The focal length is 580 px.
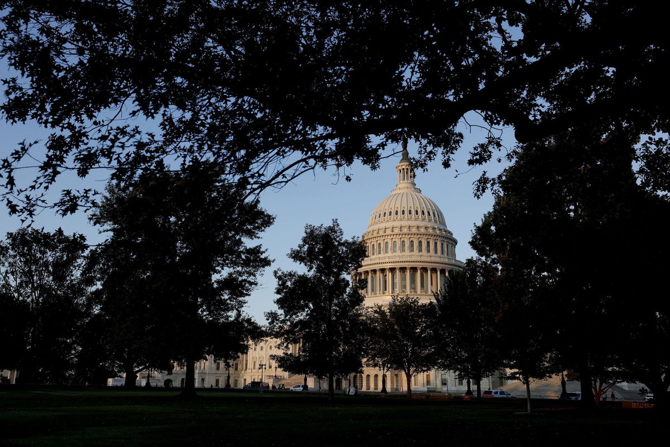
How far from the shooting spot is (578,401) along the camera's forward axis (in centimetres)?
4928

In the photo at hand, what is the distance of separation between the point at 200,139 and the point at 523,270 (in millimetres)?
24468

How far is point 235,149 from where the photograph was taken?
11.7 metres

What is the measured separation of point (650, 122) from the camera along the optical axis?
1630 centimetres

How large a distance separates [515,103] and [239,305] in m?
29.6

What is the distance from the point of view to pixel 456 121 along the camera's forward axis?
11.3 metres

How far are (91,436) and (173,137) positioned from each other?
8.56 m

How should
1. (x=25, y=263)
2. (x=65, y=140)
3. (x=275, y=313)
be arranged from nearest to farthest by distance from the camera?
(x=65, y=140)
(x=275, y=313)
(x=25, y=263)

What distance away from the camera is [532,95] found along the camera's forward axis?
1630 centimetres

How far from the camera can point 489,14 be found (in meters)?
14.8

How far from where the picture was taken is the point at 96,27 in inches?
470

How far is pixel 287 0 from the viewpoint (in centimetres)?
1303

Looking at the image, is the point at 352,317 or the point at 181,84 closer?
the point at 181,84

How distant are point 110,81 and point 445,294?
49328 millimetres

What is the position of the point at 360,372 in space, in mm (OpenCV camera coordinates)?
(2046, 12031, 46469)

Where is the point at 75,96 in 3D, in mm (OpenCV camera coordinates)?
(-5069, -2466, 11250)

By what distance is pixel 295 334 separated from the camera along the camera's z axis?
4366 centimetres

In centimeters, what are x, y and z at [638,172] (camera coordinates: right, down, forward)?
(996, -168, 1894)

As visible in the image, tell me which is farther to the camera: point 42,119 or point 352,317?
point 352,317

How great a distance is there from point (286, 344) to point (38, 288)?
24375 millimetres

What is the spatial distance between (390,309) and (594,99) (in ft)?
182

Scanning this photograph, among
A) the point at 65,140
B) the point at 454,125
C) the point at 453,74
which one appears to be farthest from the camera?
the point at 454,125

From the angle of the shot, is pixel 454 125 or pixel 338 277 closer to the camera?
pixel 454 125
